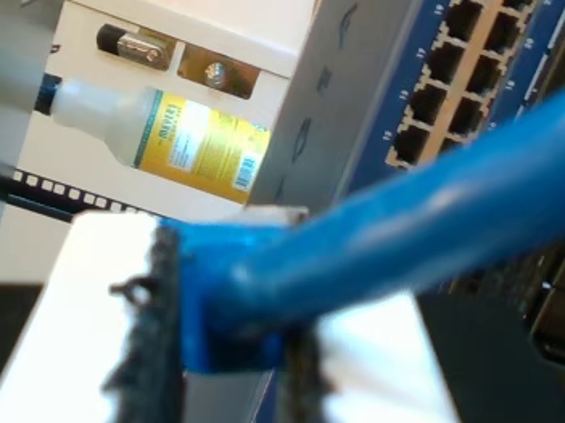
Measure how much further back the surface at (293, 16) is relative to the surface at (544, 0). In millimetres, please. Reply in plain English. Just about 2438 mm.
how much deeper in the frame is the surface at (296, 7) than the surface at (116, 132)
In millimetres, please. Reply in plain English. About 1953 mm further away.
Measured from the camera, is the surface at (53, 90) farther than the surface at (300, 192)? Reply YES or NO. YES
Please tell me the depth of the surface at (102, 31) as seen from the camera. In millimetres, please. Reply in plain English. The camera is 2727 mm from the surface at (102, 31).
